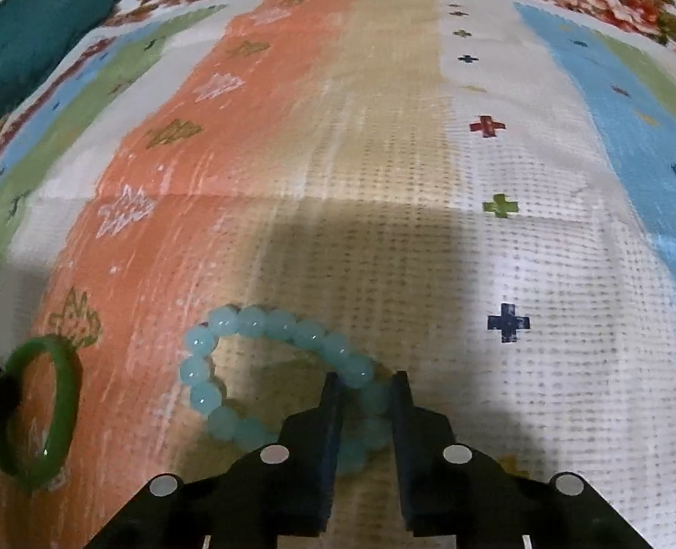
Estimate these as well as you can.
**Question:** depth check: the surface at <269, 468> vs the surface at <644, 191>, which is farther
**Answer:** The surface at <644, 191>.

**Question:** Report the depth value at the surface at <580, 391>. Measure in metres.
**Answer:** 0.100 meters.

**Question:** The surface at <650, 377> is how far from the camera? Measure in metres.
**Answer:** 0.096 meters.

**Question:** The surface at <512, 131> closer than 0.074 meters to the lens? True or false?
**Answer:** False.

